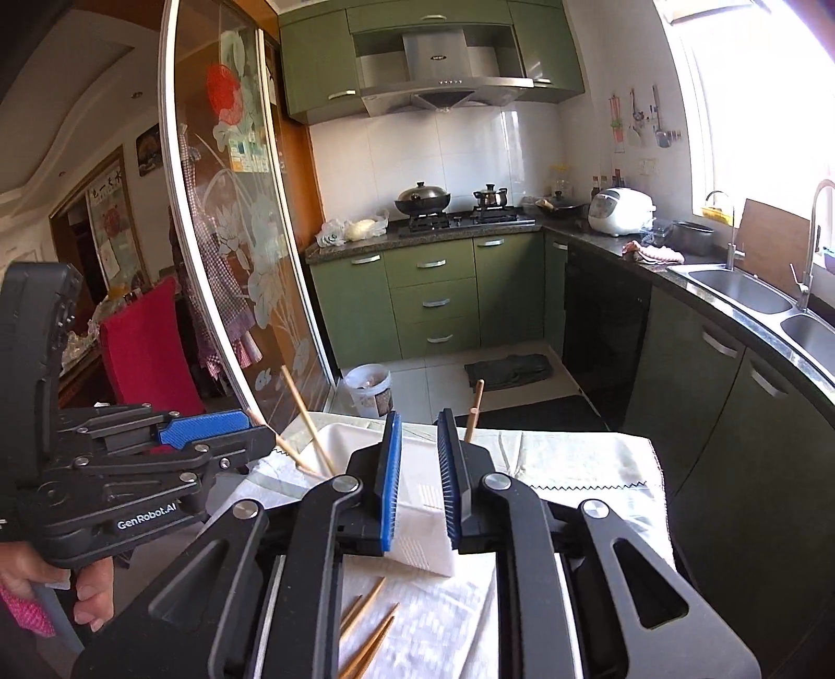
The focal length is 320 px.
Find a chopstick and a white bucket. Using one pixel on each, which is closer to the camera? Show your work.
Chopstick: pixel (323, 453), depth ≈ 26.5 cm
White bucket: pixel (369, 375), depth ≈ 170.8 cm
Depths: 26.5 < 170.8
Closer to the camera: chopstick
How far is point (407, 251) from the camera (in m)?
1.604
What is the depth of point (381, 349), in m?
1.889
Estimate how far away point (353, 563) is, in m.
0.301
